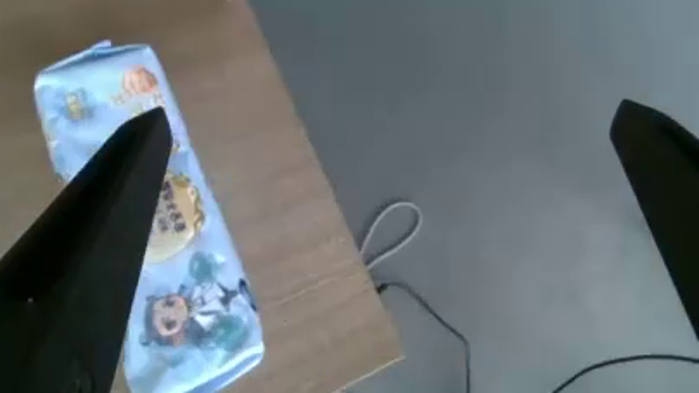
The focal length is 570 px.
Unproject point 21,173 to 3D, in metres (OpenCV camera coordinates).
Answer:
(-0.248, -0.017, 0.423)

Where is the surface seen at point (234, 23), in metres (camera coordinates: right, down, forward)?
(-0.104, -0.157, 0.501)

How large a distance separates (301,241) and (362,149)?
34.75 inches

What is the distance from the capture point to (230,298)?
0.339 metres

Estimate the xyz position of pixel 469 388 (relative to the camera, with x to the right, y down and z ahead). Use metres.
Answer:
(0.258, 0.411, 1.247)

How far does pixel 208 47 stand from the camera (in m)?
0.488

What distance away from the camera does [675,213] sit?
4.02 inches

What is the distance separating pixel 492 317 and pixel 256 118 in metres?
0.980

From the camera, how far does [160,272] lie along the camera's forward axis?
0.331 meters

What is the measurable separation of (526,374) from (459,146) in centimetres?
54.4

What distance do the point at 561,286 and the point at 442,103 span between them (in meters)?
0.528

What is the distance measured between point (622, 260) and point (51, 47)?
4.520 ft

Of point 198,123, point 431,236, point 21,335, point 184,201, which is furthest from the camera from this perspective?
point 431,236

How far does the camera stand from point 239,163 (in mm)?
464

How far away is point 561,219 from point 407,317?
490 millimetres

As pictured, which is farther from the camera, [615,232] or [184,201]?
[615,232]

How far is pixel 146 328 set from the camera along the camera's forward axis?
0.323 m

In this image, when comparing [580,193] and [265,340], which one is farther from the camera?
[580,193]

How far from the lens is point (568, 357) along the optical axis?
133.1 cm

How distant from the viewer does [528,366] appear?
1300mm

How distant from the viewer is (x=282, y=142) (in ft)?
1.564

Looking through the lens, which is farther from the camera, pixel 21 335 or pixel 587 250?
pixel 587 250

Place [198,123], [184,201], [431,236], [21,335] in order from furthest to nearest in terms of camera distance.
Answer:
[431,236] → [198,123] → [184,201] → [21,335]
